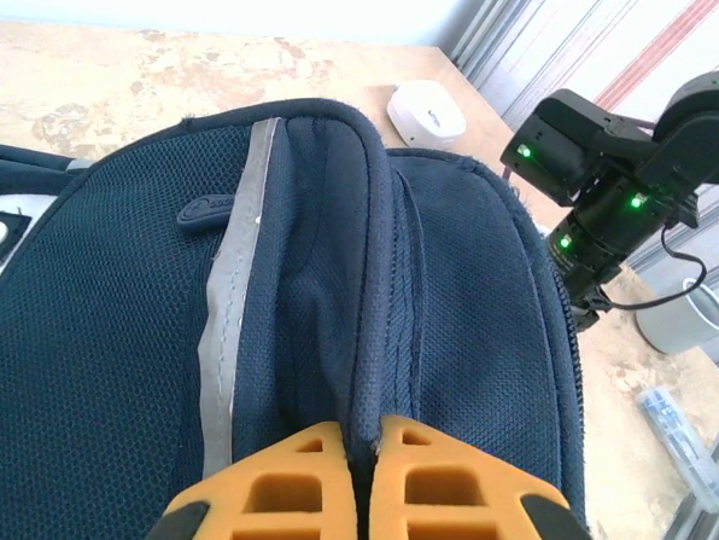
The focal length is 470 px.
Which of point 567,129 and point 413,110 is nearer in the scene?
point 567,129

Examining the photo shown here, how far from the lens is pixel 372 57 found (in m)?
0.711

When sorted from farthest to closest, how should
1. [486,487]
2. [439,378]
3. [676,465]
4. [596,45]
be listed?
1. [596,45]
2. [676,465]
3. [439,378]
4. [486,487]

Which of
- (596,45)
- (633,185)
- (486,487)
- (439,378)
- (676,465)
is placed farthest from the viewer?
(596,45)

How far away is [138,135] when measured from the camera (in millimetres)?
426

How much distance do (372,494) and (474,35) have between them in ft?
3.051

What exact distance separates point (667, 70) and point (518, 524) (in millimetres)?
800

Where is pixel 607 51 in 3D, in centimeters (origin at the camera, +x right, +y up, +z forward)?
(37.4, 32.9, 71.0)

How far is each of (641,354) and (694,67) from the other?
40.0 cm

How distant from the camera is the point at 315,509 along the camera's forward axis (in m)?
0.070

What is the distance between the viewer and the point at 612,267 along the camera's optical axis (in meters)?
0.360

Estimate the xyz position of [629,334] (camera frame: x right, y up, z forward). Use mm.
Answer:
(343, -81, 598)

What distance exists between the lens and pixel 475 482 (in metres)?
0.067

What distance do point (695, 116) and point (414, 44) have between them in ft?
2.081

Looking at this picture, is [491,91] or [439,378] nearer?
[439,378]

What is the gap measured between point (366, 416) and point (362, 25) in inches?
29.65

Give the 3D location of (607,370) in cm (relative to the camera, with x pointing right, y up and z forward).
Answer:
(28.2, -11.4, 53.6)

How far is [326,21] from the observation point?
67.1 centimetres

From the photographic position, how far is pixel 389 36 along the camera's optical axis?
0.772 metres

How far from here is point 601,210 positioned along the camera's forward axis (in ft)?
1.095

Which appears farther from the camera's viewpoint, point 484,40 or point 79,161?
point 484,40

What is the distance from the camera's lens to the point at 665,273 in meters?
0.727

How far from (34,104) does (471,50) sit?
718mm
